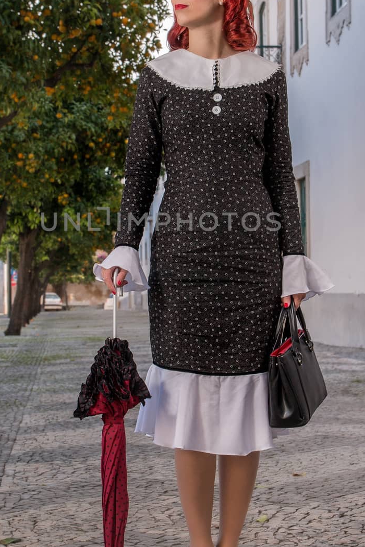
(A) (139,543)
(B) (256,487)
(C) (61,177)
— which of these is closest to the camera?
(A) (139,543)

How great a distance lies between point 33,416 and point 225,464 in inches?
233

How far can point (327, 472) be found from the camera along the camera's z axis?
578cm

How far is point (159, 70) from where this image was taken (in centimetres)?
343

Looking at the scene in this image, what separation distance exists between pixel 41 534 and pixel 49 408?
5284mm

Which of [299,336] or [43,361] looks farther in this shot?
[43,361]

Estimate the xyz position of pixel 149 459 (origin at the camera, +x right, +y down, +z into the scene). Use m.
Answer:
(-0.22, 1.20, 6.54)

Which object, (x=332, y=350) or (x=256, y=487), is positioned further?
(x=332, y=350)

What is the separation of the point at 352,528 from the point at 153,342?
5.06 feet

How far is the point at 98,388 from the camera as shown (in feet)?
10.4

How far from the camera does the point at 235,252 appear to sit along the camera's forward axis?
328cm

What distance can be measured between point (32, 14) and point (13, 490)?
849 cm

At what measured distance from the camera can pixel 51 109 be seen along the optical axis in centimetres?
2143

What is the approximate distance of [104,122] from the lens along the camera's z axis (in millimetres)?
22884

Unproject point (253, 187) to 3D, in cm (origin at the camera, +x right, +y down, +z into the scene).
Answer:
(24, -29, 336)

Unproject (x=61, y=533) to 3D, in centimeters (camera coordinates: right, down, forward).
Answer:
(-54, 115, 447)

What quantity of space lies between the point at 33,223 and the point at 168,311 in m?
24.7

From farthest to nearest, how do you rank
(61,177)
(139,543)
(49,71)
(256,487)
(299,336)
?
(61,177) > (49,71) > (256,487) > (139,543) > (299,336)

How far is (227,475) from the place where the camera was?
3.38m

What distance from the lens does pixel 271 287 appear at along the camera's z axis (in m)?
3.33

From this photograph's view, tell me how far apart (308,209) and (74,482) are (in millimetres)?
14586

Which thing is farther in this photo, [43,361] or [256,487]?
[43,361]

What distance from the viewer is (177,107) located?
11.1 feet
